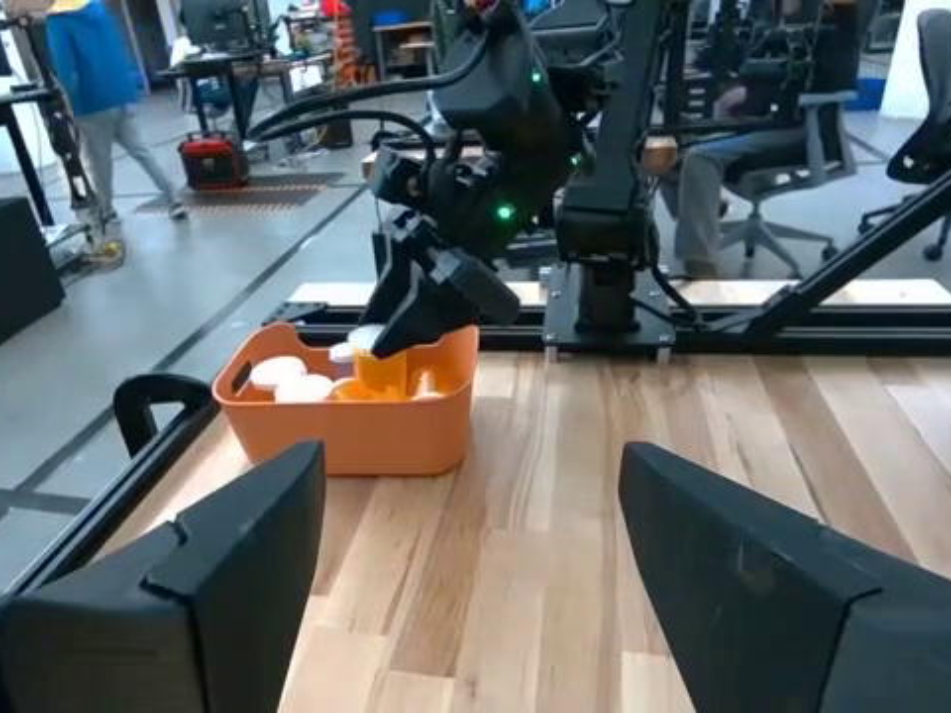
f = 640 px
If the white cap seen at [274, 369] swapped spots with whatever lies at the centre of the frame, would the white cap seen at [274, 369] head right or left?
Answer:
Right
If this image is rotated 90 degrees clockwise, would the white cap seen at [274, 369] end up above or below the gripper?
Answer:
Above
